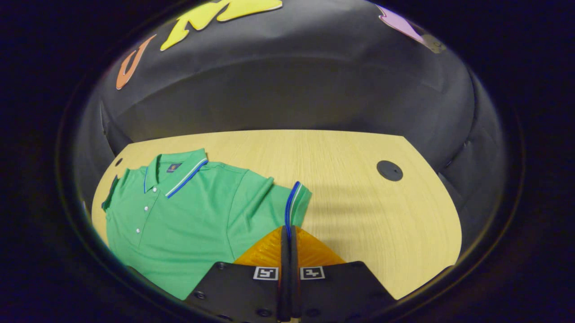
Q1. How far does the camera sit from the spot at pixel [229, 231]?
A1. 137 mm

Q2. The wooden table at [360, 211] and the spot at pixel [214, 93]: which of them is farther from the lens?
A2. the spot at pixel [214, 93]

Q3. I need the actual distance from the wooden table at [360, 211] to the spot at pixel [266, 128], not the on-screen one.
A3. 281 mm

